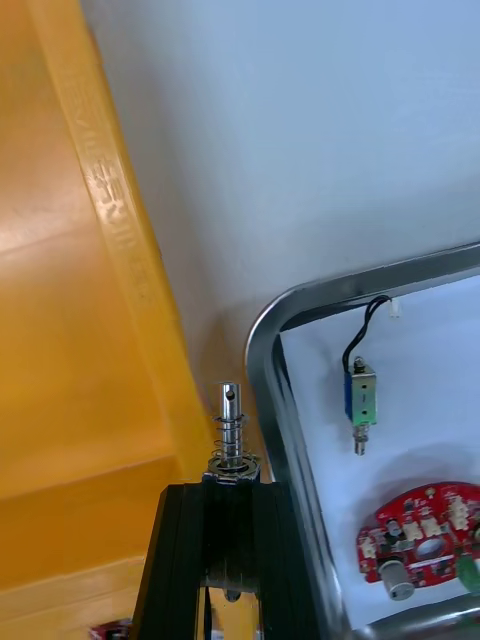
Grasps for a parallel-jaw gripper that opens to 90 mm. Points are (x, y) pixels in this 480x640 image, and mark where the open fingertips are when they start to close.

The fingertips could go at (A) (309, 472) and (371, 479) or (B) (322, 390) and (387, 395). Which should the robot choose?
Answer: B

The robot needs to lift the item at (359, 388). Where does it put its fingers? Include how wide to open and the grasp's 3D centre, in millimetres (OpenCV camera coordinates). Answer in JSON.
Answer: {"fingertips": [[324, 406], [386, 402]], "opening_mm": 36, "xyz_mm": [71, 53, 222]}

